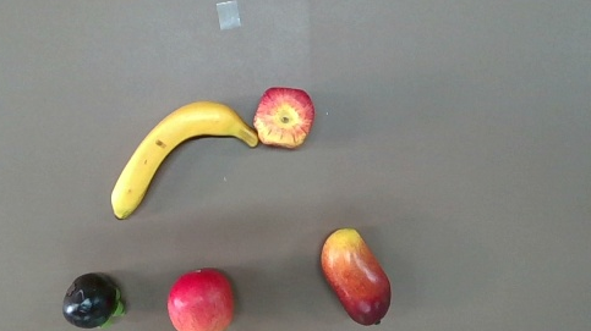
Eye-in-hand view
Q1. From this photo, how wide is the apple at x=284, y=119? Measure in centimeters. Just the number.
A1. 6.1

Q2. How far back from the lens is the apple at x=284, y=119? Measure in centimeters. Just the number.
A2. 50.0

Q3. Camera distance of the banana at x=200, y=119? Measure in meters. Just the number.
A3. 0.519

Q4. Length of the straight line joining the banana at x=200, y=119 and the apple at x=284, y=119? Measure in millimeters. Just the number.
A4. 93

